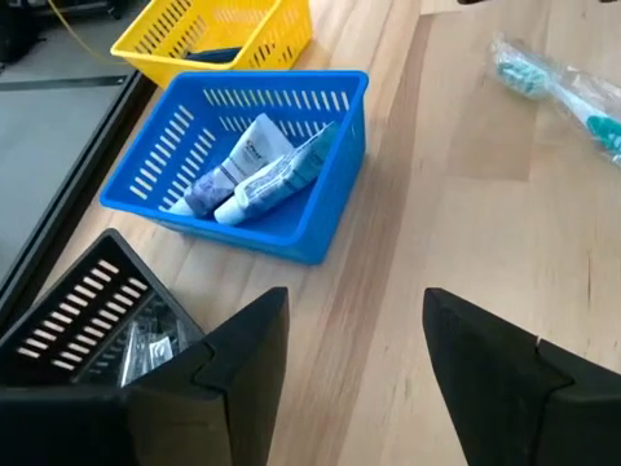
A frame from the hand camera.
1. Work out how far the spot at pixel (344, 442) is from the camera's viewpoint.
Roughly 8.0 inches.
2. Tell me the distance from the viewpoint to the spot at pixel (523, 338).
About 2.9 inches from the camera.
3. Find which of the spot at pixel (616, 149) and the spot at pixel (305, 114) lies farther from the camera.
The spot at pixel (305, 114) is the more distant one.
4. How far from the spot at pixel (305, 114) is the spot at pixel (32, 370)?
roughly 9.4 inches
